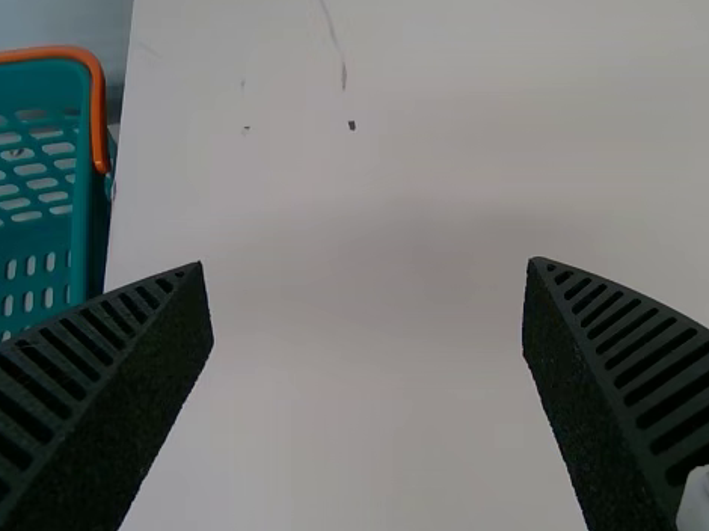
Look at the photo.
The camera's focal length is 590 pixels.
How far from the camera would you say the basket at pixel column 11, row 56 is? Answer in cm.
43.0 centimetres.
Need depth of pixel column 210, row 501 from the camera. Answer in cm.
25.3 centimetres.
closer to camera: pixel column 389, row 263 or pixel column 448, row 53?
Pixel column 389, row 263.
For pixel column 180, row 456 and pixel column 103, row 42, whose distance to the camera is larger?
Pixel column 103, row 42.
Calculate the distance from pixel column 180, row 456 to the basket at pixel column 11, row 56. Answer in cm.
32.8 centimetres.
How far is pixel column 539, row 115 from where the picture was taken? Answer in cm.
31.9 centimetres.
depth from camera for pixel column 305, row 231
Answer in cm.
30.1 centimetres.
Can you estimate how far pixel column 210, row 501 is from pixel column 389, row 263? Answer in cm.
13.3 centimetres.
